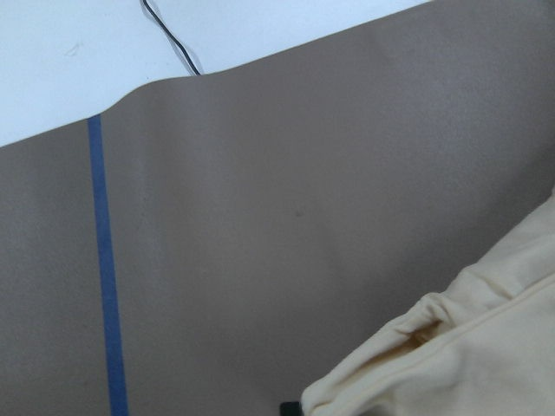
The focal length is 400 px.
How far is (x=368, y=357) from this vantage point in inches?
6.49

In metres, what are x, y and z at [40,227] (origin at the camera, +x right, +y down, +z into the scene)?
(-0.156, 0.011, 0.265)

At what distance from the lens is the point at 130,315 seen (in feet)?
0.76

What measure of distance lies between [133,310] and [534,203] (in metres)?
0.23

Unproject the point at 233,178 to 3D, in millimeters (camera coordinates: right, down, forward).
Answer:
(-27, -20, 251)

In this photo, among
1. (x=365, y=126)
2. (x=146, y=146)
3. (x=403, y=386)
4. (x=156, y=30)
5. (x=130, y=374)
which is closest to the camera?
(x=403, y=386)

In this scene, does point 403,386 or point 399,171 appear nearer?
point 403,386

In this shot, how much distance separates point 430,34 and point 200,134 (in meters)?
0.16

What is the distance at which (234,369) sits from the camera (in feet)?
0.69

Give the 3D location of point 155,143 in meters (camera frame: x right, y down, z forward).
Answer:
(-0.082, -0.045, 0.271)

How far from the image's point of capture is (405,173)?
231 mm

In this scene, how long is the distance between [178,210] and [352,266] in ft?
0.36

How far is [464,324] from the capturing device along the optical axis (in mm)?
167

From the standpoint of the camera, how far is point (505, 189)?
21.8 centimetres

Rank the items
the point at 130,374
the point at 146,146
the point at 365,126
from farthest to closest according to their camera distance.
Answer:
the point at 146,146 > the point at 365,126 > the point at 130,374

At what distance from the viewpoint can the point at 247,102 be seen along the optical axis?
0.883 ft

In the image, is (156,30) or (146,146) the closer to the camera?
(146,146)

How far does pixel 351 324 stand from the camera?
20.8cm

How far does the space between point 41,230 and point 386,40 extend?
0.851ft

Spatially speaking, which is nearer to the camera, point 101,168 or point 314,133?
point 314,133

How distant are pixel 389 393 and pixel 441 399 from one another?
2.5 centimetres

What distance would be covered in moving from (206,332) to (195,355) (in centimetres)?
1.3

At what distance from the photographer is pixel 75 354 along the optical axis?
0.23 meters
